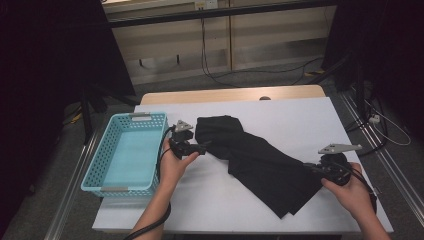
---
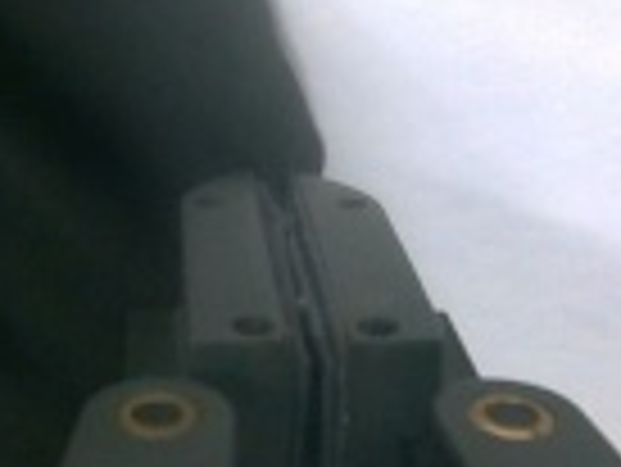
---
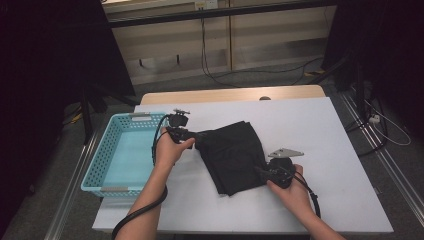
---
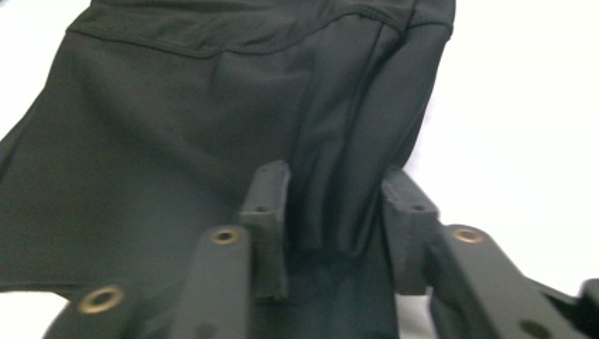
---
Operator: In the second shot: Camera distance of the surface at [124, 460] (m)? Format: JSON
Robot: {"estimate_m": 0.066}
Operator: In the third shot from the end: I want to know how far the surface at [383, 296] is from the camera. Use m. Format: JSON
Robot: {"estimate_m": 0.085}
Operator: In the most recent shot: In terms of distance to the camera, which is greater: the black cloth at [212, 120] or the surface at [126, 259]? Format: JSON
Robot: {"estimate": "black cloth at [212, 120]"}
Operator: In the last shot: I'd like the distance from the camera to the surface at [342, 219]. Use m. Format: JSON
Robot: {"estimate_m": 0.100}
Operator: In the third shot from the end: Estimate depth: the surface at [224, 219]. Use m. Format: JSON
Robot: {"estimate_m": 0.097}
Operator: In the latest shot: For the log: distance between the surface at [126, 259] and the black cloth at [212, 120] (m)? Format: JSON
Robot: {"estimate_m": 0.077}
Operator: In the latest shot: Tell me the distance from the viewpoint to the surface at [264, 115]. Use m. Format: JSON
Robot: {"estimate_m": 0.155}
